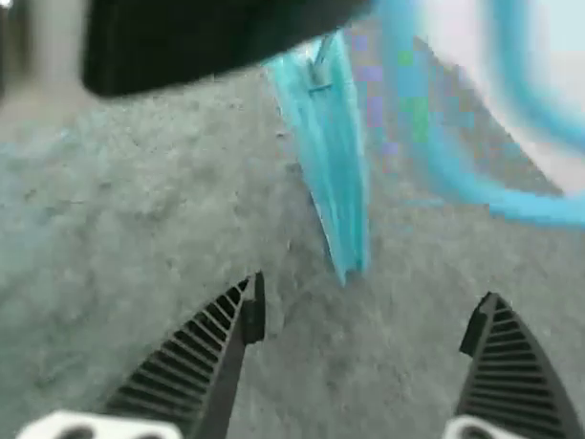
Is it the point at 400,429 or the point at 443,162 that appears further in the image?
the point at 443,162

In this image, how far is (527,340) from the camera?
0.339ft

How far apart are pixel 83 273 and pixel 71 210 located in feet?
0.145

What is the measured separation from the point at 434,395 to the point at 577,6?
0.333 meters

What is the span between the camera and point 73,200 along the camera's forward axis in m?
0.290

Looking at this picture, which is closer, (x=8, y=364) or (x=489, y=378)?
(x=489, y=378)

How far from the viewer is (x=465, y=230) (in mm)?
376

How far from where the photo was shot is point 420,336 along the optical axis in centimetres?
32.0

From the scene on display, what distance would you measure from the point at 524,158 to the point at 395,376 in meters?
0.274

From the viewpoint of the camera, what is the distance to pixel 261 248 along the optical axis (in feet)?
1.029

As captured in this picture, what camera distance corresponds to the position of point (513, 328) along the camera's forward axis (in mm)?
109

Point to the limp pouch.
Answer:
(334,190)

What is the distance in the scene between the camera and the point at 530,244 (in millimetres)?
394

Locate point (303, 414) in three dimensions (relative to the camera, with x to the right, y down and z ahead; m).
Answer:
(0.007, 0.123, 0.273)

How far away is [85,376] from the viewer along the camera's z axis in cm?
24.9

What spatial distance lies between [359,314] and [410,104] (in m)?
0.222

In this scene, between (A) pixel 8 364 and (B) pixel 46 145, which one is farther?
(B) pixel 46 145

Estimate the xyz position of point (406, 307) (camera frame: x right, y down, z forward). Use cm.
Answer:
(8.7, 6.7, 32.7)
